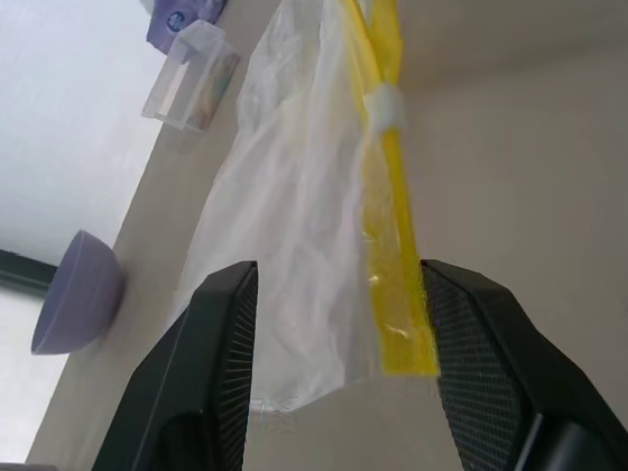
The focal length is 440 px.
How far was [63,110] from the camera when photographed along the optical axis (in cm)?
71.6

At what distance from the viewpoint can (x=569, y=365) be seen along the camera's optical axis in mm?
65

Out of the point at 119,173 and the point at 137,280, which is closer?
the point at 137,280

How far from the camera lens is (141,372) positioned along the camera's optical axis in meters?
0.066

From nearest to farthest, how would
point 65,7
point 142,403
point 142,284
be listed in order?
point 142,403 < point 142,284 < point 65,7

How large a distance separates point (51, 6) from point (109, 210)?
333mm

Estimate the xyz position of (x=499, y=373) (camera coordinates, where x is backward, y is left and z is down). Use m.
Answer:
(-0.066, -0.027, 0.020)

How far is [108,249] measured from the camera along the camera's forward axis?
1.590 ft

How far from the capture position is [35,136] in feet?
2.320

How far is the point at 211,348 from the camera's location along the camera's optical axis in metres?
0.066

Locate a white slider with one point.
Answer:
[382,111]

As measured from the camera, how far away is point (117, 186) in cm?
77.8

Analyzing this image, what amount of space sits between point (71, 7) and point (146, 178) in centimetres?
34.0

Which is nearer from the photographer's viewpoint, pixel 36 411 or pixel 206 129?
pixel 206 129

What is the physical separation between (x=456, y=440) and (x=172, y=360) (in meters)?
0.055

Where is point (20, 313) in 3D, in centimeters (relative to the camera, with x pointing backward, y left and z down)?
(-66.8, 45.3, 12.1)

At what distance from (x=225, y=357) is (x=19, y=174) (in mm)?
808

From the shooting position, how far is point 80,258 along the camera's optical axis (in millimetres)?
442
